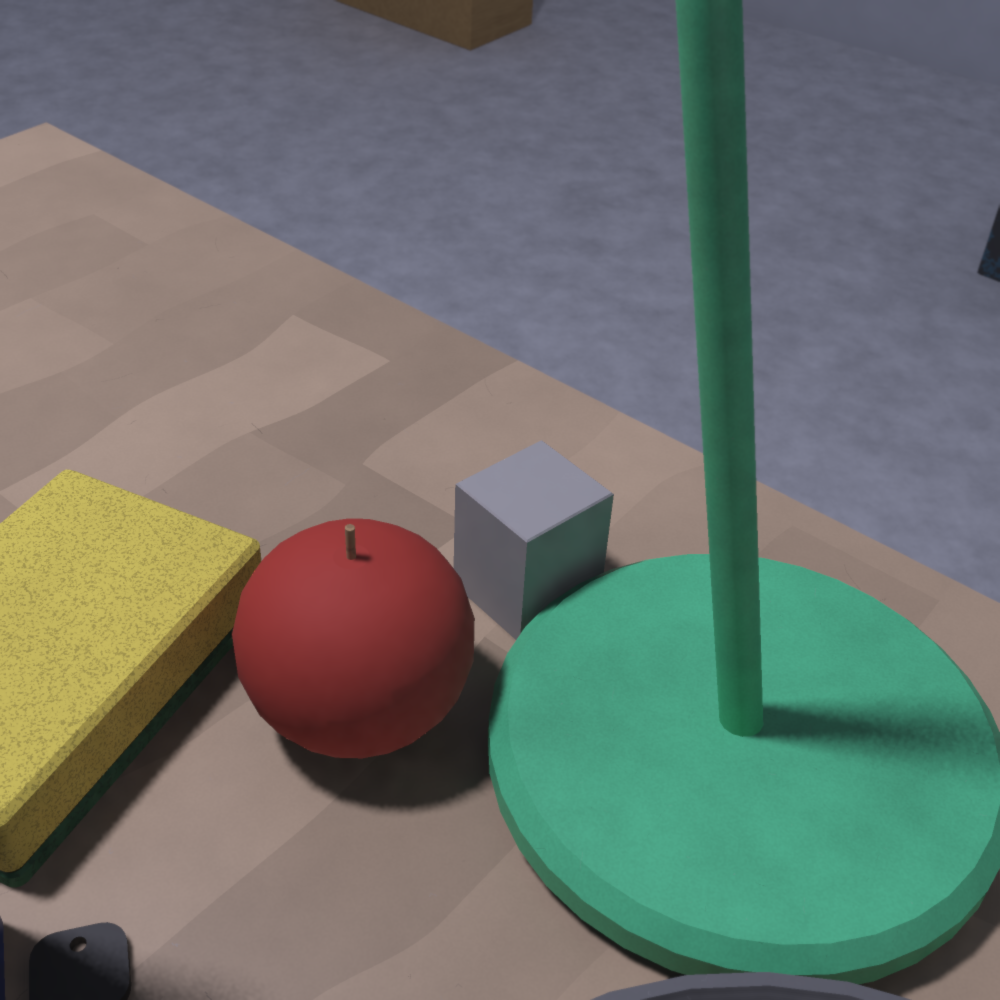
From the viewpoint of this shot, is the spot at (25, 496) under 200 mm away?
nope

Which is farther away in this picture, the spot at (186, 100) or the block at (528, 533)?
spot at (186, 100)

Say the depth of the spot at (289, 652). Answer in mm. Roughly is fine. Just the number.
319

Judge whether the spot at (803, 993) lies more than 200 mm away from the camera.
yep

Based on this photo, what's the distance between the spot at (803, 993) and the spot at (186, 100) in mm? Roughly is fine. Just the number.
2593

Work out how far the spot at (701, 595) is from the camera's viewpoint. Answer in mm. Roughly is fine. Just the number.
384

